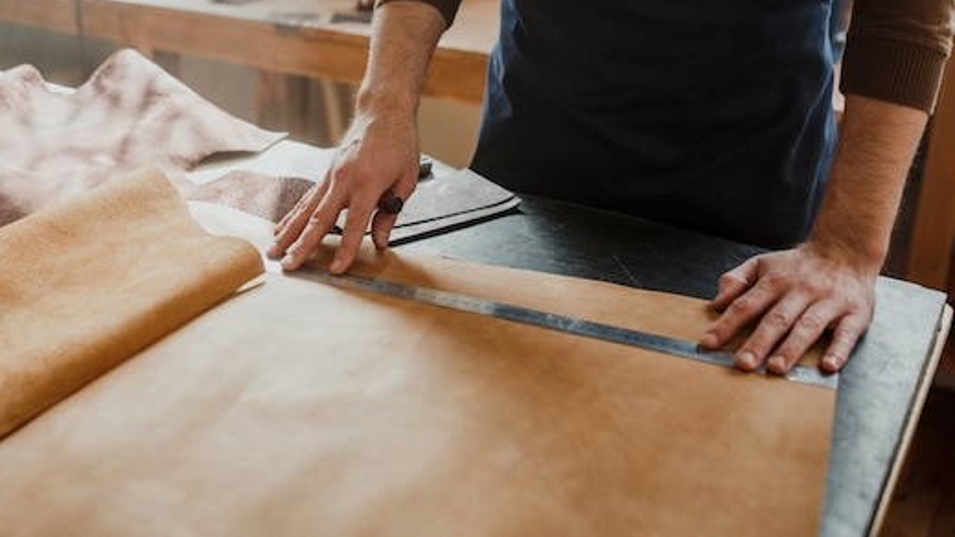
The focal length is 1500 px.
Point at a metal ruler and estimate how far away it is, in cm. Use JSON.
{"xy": [552, 322], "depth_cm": 140.4}
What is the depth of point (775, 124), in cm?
177.7
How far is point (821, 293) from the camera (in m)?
1.45
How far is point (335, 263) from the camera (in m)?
1.53
